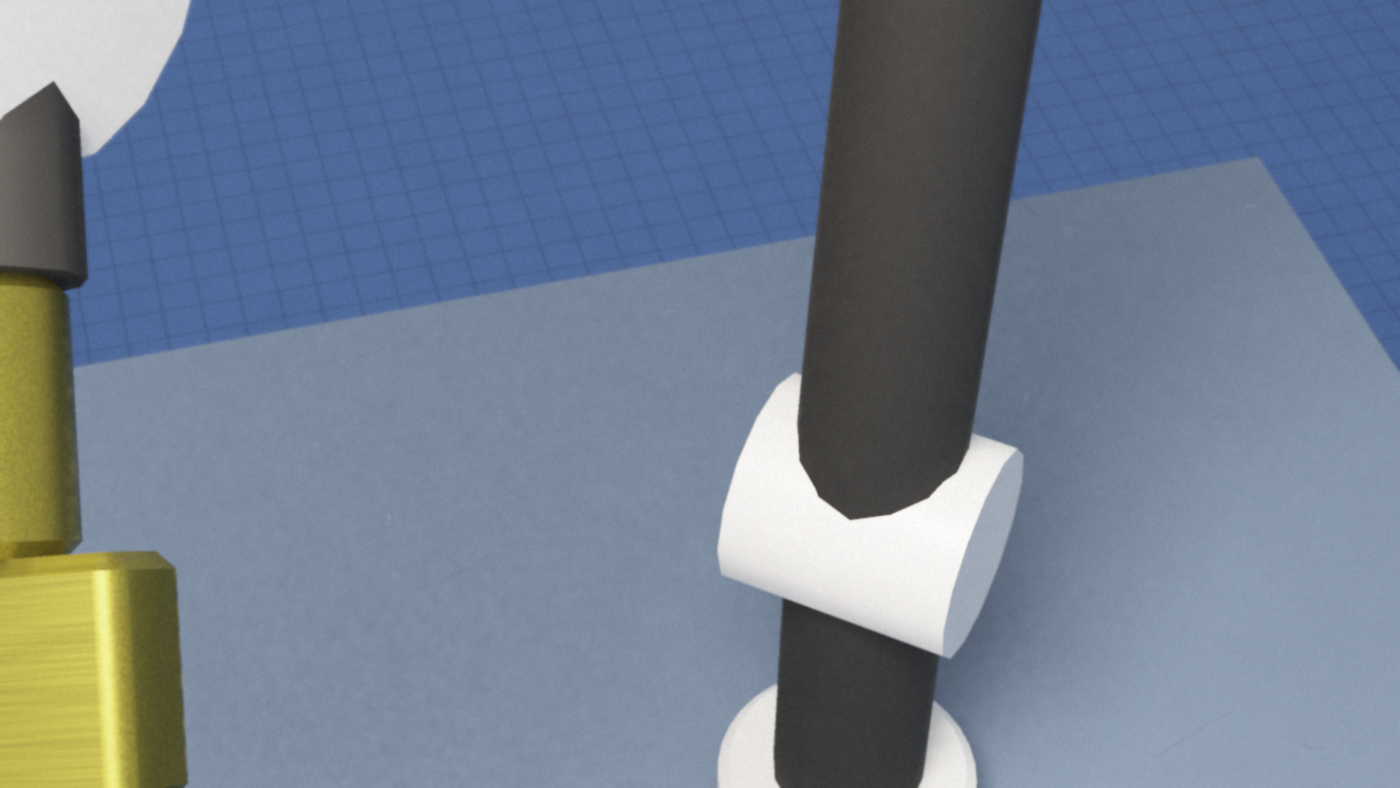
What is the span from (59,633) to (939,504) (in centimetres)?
42.9

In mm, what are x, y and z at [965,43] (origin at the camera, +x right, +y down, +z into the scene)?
(74, -97, 724)

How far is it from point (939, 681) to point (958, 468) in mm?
230

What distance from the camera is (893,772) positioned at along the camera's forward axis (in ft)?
3.104

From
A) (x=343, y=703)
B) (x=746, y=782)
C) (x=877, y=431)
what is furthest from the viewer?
(x=343, y=703)

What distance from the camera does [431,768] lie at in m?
1.023

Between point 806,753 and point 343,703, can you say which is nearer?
point 806,753

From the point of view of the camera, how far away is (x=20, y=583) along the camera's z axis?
46.1cm

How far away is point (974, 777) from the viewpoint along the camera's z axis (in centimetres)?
98.6

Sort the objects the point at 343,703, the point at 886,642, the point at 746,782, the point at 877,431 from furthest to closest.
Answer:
the point at 343,703
the point at 746,782
the point at 886,642
the point at 877,431

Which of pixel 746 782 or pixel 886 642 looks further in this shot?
pixel 746 782

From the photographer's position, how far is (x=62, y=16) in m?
0.473

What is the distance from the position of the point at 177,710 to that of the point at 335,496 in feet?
2.146

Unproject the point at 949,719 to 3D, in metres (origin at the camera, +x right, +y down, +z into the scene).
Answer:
(0.096, 0.125, 1.003)

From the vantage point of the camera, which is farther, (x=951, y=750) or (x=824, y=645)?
(x=951, y=750)

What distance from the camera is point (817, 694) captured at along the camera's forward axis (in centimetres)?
91.6

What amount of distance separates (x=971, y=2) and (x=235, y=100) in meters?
1.896

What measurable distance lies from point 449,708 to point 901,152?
1.267 ft

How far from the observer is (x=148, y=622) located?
0.464 meters

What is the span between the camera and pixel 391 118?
2514 millimetres

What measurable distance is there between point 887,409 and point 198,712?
0.364 meters

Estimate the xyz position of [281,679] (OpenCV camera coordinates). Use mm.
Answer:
(-169, 115, 1052)

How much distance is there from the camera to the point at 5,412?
1.524ft
